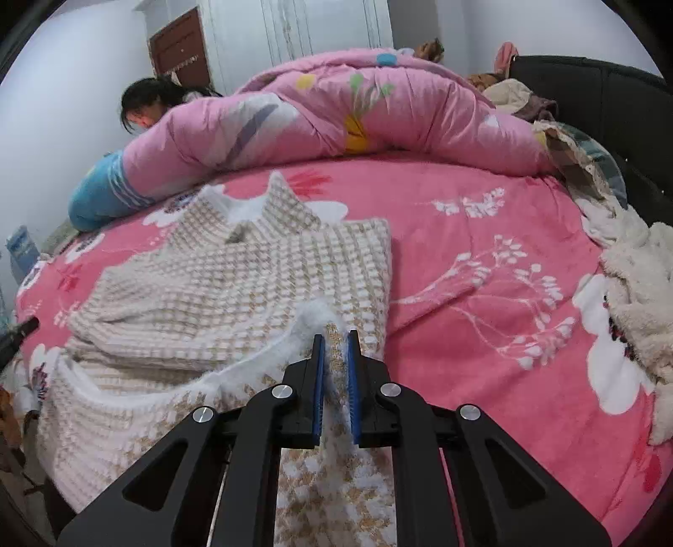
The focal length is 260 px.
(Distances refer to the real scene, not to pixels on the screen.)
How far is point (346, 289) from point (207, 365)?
128 millimetres

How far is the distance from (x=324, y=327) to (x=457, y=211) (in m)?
0.309

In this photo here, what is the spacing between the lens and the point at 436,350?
196 mm

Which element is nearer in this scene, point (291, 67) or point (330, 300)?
point (330, 300)

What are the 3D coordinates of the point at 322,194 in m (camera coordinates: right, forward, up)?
(-0.019, 0.447, 0.151)

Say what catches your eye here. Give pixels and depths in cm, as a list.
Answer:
- pink flowered bedspread [484,235]: 29.8 cm
- rolled pink quilt [379,113]: 47.6 cm
- checked fleece garment [236,269]: 26.5 cm

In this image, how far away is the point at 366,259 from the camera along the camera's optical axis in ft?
0.777

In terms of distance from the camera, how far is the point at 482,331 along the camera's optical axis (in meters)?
0.198

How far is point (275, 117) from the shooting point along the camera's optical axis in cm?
51.9

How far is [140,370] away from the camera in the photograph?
0.185 metres

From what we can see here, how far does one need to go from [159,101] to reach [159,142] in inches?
18.18

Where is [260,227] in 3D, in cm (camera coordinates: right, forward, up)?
(-10.0, 34.2, 7.0)

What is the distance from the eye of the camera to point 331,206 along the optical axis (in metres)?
0.404

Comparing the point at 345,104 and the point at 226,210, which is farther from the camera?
the point at 345,104

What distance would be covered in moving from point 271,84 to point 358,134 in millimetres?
316

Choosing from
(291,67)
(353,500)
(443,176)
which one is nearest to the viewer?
(353,500)

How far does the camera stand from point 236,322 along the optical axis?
213mm

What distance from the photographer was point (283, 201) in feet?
1.069
